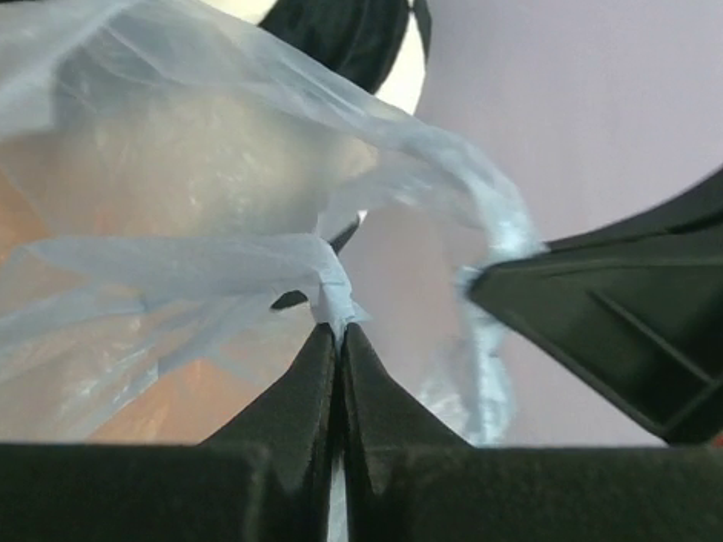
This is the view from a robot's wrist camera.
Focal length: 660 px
Question: Report the depth value at the point at (565,360). No need to be exact.
Answer: About 0.21 m.

Question: For this image, determine the depth of the point at (650,102). No need to be exact.
Answer: About 0.63 m.

Question: Looking at this photo, is the point at (714,267) farther from the camera than the point at (524,22)?
Answer: Nope.

